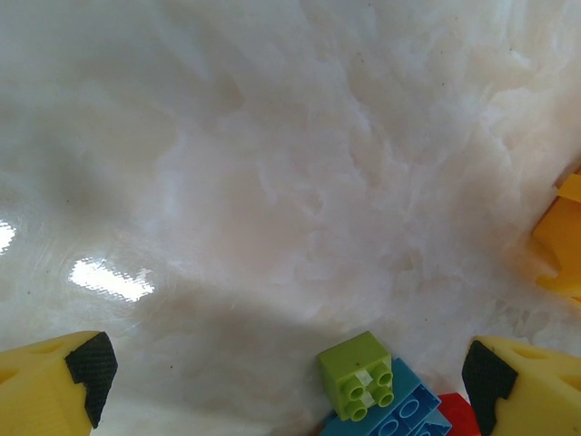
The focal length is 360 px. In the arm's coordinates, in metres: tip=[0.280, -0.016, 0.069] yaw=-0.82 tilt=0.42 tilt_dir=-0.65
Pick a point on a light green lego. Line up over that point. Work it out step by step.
Light green lego: pixel (356, 367)
Going straight down, the gripper lands at: (228, 256)
Offset right in the image ≈ 0.055 m
Offset up in the image ≈ -0.064 m
Image right, in the arm's axes = (cos(yaw), sin(yaw)) = (cos(-0.82), sin(-0.82)) = (0.682, -0.731)
Image up, in the arm's axes = (-sin(yaw), cos(yaw)) = (0.731, 0.682)
Move = offset right × image right + offset up × image up = 0.055 × (0.682, -0.731) + (-0.064) × (0.731, 0.682) = (-0.009, -0.084) m
Target = tip + move = (0.280, -0.016) + (-0.009, -0.084) = (0.271, -0.100) m
Length of the move = √((-0.009)² + (-0.084)²) = 0.084 m
Lined up before moving (within 0.02 m)? 0.084 ≥ 0.02, so no
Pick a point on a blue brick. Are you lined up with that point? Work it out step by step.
Blue brick: pixel (414, 403)
Going straight down, the gripper lands at: (228, 256)
Offset right in the image ≈ 0.094 m
Offset up in the image ≈ -0.101 m
Image right, in the arm's axes = (cos(yaw), sin(yaw)) = (cos(-0.82), sin(-0.82)) = (0.682, -0.731)
Image up, in the arm's axes = (-sin(yaw), cos(yaw)) = (0.731, 0.682)
Move = offset right × image right + offset up × image up = 0.094 × (0.682, -0.731) + (-0.101) × (0.731, 0.682) = (-0.010, -0.138) m
Target = tip + move = (0.280, -0.016) + (-0.010, -0.138) = (0.270, -0.154) m
Length of the move = √((-0.010)² + (-0.138)²) = 0.138 m
Lined up (within 0.02 m)? 0.138 ≥ 0.02, so no
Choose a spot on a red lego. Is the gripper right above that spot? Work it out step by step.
Red lego: pixel (458, 412)
Going straight down, the gripper lands at: (228, 256)
Offset right in the image ≈ 0.143 m
Offset up in the image ≈ -0.139 m
Image right, in the arm's axes = (cos(yaw), sin(yaw)) = (cos(-0.82), sin(-0.82)) = (0.682, -0.731)
Image up, in the arm's axes = (-sin(yaw), cos(yaw)) = (0.731, 0.682)
Move = offset right × image right + offset up × image up = 0.143 × (0.682, -0.731) + (-0.139) × (0.731, 0.682) = (-0.004, -0.199) m
Target = tip + move = (0.280, -0.016) + (-0.004, -0.199) = (0.276, -0.215) m
Length of the move = √((-0.004)² + (-0.199)²) = 0.199 m
Lined up (within 0.02 m)? 0.199 ≥ 0.02, so no
